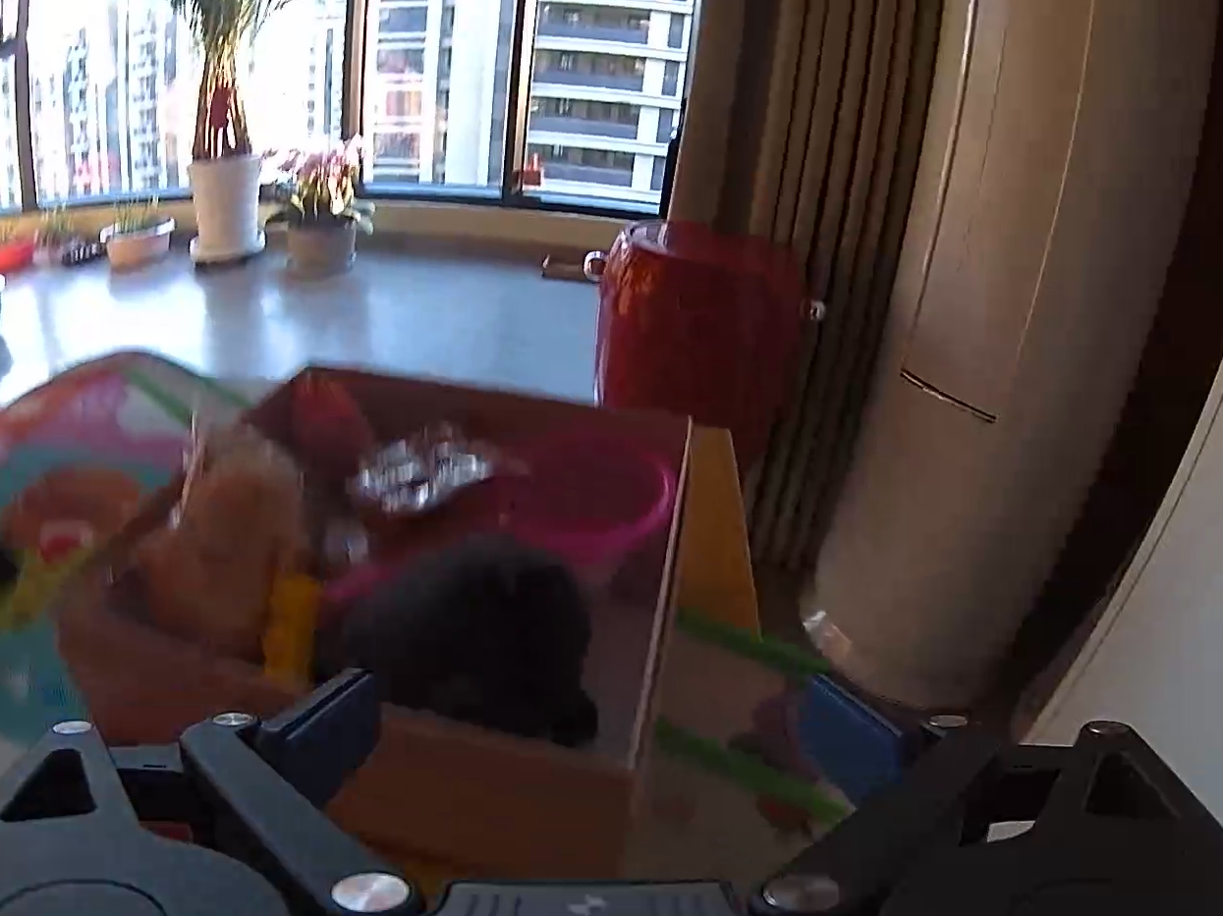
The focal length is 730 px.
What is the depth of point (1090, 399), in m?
0.70
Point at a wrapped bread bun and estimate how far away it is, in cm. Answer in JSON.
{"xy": [223, 550], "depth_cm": 22.8}
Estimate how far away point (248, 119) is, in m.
2.34
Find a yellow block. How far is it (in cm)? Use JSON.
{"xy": [293, 617], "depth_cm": 22.9}
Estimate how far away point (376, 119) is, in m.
2.59
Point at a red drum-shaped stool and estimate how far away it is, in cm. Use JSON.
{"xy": [699, 313], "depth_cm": 81.5}
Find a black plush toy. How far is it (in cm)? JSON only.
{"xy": [478, 627], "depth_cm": 20.9}
